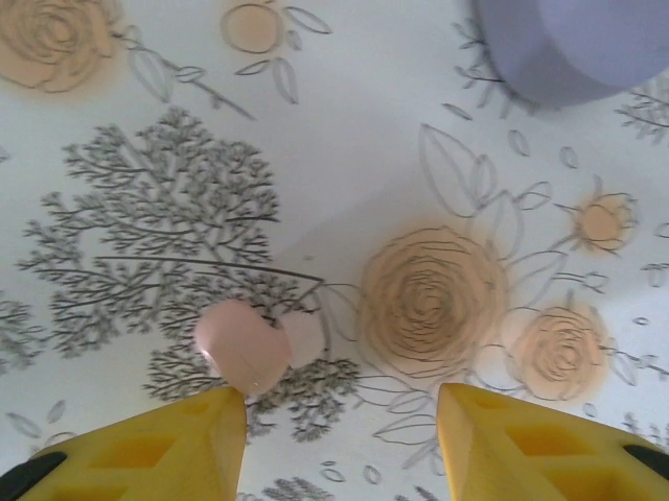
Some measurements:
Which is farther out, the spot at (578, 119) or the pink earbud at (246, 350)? The spot at (578, 119).
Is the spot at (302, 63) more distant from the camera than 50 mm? Yes.
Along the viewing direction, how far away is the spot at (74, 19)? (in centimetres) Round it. 8 cm.
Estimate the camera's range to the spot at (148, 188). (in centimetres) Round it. 9 cm.
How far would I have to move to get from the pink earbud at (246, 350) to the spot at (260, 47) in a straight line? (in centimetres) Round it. 7 cm.
